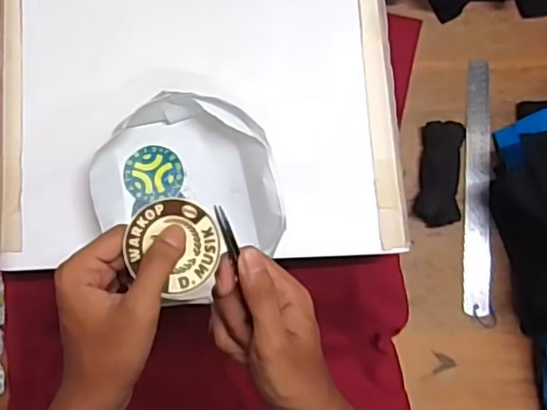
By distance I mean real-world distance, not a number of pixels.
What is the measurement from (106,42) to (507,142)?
50.8 cm

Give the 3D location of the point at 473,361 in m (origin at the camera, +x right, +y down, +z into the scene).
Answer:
(0.231, 0.184, 0.757)

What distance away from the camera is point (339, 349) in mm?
705

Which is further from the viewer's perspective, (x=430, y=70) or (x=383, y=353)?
(x=430, y=70)

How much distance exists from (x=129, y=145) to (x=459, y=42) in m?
0.48

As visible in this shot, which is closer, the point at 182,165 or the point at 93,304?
the point at 93,304

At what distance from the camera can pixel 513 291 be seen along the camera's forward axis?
767 mm

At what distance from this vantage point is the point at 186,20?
1.928 feet

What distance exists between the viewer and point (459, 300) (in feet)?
2.51

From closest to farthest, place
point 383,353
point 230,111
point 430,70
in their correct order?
point 230,111 < point 383,353 < point 430,70

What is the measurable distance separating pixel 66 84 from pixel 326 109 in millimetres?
261

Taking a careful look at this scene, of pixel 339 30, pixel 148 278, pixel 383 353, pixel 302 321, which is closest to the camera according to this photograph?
pixel 148 278

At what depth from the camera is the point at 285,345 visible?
1.304 feet

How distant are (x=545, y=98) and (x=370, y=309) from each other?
37.4 cm

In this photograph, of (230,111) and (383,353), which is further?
(383,353)

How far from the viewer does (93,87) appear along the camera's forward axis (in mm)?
566

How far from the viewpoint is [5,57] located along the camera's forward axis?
22.13 inches

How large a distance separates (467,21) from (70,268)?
652mm

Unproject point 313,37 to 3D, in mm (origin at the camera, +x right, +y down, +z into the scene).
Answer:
(37, -169, 598)

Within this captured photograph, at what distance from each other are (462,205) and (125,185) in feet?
1.44

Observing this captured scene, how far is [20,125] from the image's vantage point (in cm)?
55.7

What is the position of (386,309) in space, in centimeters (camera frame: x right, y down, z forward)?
(12.0, 11.4, 69.0)

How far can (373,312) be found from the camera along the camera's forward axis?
68.9cm
